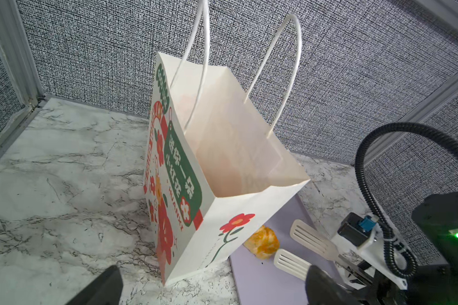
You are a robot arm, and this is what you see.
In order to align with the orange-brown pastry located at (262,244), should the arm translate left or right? right
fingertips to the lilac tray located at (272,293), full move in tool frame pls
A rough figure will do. right by 12 centimeters, down by 28 centimeters and forward by 16 centimeters
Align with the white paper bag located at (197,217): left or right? left
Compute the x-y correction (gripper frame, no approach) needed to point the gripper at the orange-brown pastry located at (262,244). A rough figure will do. right by 11 centimeters and down by 21 centimeters
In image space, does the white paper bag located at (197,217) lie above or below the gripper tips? above
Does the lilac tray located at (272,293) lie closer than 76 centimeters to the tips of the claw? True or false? true
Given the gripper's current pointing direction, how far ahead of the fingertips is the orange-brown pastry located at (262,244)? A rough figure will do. 21 centimeters
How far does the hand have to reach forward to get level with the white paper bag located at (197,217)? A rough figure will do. 6 centimeters
